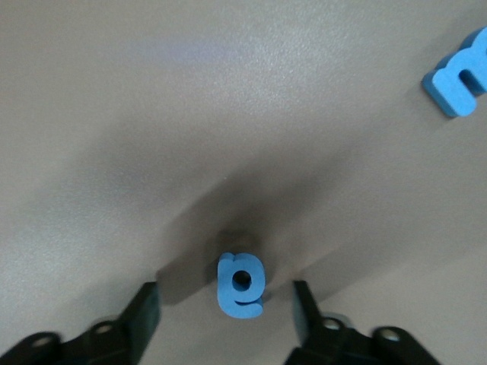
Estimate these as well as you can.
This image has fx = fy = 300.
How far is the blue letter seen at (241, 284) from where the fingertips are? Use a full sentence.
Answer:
The gap from the gripper tips to the blue letter seen at (241, 284) is around 2.7 centimeters.
